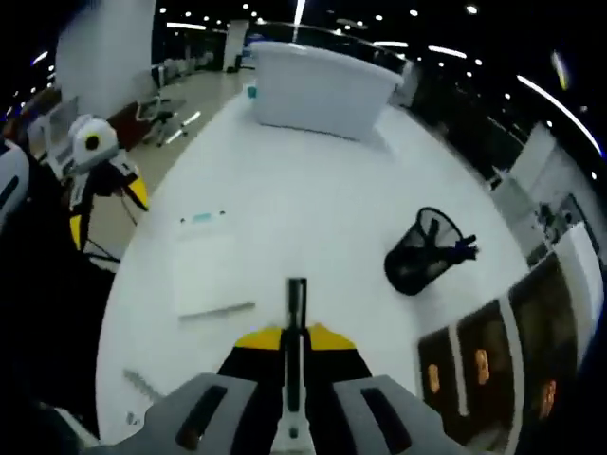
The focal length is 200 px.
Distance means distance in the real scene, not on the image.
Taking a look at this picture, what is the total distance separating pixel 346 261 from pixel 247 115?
561mm

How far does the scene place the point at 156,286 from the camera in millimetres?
198

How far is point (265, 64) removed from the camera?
0.351m

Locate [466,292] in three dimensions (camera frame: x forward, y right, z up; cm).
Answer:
(26.5, 31.4, -10.9)

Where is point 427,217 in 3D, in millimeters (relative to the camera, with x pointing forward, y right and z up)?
(225, 171, 22)

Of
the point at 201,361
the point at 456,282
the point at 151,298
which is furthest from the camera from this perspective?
the point at 456,282

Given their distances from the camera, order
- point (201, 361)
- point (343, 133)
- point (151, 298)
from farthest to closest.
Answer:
point (343, 133)
point (151, 298)
point (201, 361)

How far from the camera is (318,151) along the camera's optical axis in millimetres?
455

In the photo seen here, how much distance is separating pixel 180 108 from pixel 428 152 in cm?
349.2

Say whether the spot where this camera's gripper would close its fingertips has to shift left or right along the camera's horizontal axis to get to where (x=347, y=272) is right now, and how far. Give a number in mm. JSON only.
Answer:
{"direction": "right", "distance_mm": 55}

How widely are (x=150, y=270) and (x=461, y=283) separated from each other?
506 mm

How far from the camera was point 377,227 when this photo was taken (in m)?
0.324

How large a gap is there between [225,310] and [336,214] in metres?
0.223

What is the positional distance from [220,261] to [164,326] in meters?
0.106

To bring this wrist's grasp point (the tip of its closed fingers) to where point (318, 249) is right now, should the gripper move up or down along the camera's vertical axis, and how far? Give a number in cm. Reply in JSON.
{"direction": "up", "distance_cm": 3.4}

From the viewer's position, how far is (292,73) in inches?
14.64

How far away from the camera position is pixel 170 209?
0.901ft

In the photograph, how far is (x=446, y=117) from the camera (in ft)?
10.618

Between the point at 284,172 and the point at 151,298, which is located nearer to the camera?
the point at 151,298

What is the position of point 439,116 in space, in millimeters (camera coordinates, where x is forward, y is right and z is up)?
(3393, 3515, 2929)

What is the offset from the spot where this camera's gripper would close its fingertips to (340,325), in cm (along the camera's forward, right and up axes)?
(8.4, 3.8, -5.0)

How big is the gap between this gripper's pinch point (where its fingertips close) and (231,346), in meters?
0.113

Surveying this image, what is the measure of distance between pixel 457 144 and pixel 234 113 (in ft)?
16.894

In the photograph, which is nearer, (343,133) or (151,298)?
(151,298)

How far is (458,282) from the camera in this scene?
277 mm

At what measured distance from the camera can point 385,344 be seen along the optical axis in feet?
0.658

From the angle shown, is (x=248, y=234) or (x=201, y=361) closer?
(x=201, y=361)
